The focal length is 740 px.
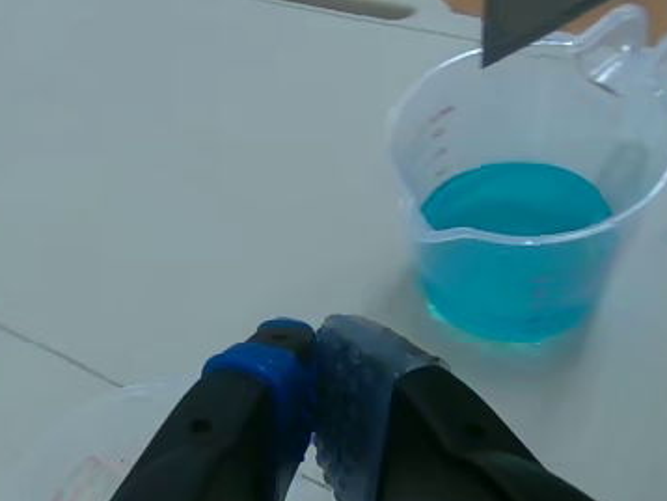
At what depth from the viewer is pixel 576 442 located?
0.282 m

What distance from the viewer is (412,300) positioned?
32.9cm

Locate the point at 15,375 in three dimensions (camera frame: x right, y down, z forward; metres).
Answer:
(-0.154, 0.060, 0.336)

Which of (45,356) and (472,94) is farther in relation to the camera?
(45,356)

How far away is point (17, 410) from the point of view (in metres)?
0.325

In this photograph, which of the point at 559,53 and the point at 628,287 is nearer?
the point at 559,53

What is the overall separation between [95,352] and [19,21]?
286mm

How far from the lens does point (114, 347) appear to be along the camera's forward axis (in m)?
0.337

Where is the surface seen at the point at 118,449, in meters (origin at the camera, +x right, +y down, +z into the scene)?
(-0.094, 0.087, 0.306)

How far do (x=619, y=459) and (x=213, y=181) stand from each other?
234 mm

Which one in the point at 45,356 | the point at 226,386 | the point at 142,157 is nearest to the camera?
the point at 226,386

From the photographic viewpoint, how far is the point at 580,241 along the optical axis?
9.65 inches

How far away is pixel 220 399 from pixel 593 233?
0.177 metres

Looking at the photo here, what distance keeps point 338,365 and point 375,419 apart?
1.3 centimetres

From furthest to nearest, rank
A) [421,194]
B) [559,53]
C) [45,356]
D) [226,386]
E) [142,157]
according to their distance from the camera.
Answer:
[142,157] > [45,356] > [421,194] > [559,53] > [226,386]

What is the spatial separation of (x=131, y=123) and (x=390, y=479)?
364mm

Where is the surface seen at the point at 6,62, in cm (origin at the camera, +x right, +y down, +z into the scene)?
(-21.8, -12.6, 48.0)

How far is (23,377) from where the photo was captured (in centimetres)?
33.5

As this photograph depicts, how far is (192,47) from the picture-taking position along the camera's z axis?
17.99 inches

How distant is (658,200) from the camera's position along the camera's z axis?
343 mm

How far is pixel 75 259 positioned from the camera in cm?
37.3

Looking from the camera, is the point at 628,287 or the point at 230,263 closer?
the point at 628,287
